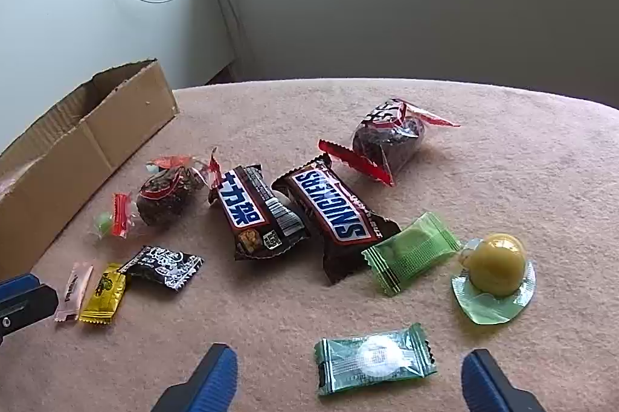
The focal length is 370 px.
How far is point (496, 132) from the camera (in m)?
0.238
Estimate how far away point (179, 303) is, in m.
0.185
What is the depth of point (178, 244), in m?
0.215
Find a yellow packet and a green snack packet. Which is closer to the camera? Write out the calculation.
Yellow packet: at (100, 307), depth ~ 18.1 cm
Green snack packet: at (351, 362), depth ~ 14.7 cm
Comparison: 14.7 < 18.1
Closer: green snack packet
